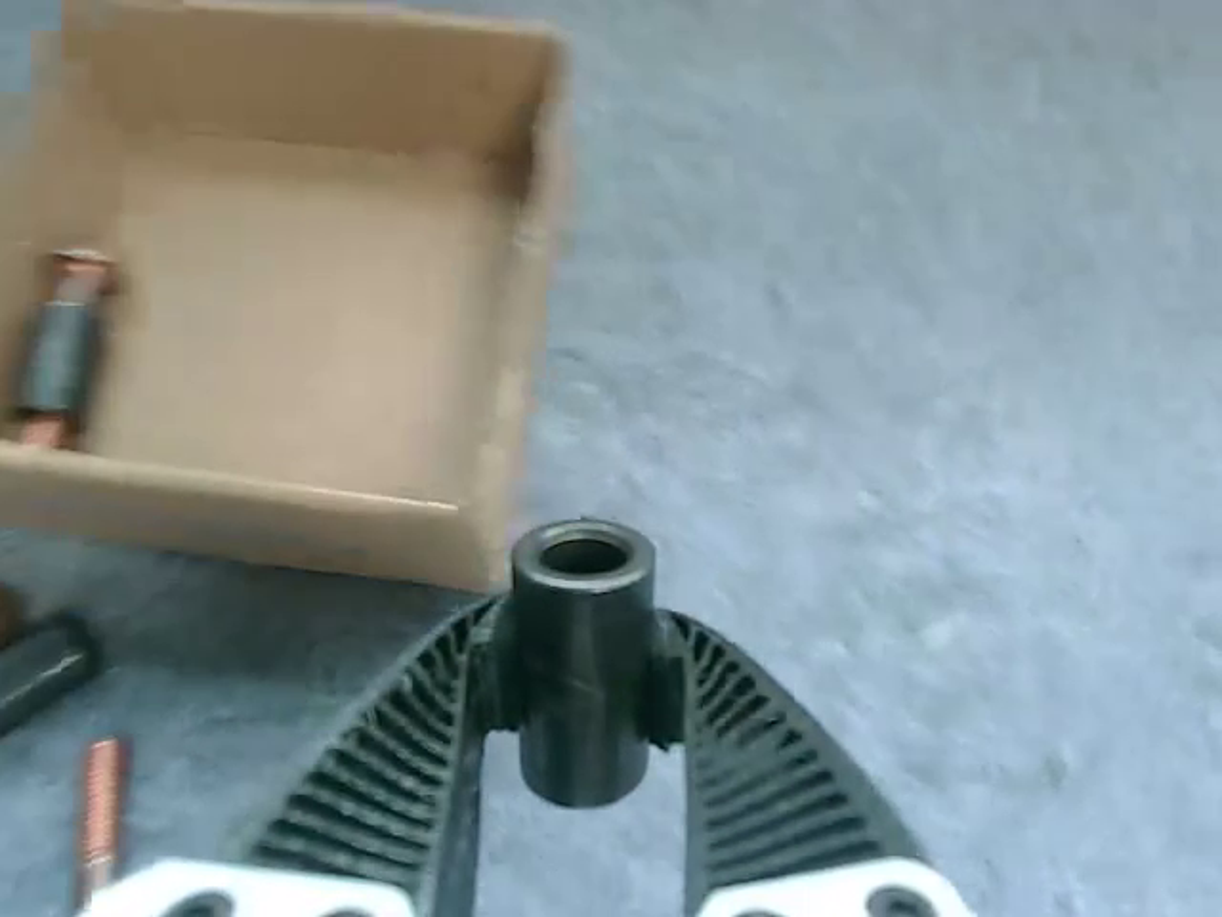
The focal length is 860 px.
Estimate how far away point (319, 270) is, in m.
0.275
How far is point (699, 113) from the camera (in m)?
0.306
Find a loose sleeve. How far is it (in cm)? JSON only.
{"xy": [39, 669], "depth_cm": 20.9}
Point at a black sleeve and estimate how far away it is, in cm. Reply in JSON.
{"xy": [577, 669], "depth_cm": 11.1}
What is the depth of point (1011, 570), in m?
0.236
